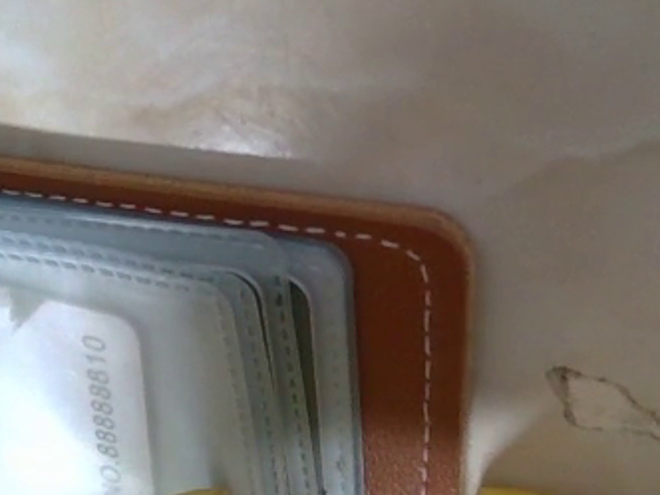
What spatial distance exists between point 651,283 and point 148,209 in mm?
51

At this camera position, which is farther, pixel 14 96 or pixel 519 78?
pixel 14 96

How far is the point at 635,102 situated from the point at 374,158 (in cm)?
2.4

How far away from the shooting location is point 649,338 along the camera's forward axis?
7.3 cm

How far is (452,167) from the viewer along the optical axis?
72 mm

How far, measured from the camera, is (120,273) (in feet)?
0.258

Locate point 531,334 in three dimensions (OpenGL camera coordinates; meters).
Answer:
(0.020, -0.009, -0.078)

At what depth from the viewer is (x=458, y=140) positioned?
2.76 inches

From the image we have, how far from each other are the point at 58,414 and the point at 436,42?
0.195ft

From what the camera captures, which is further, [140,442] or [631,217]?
[140,442]

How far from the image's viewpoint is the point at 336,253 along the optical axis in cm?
7.6

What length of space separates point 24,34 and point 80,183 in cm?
1.6

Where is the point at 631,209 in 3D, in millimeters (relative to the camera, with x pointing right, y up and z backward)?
(26, 3, -68)

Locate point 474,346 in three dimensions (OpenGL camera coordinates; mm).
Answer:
(15, -10, -81)

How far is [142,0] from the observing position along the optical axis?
0.243 feet

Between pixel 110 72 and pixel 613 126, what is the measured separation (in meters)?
0.049

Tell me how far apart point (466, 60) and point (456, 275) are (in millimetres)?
21

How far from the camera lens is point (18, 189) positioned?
8.9 cm

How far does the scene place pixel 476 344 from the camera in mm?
81

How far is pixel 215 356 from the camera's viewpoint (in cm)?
7.9
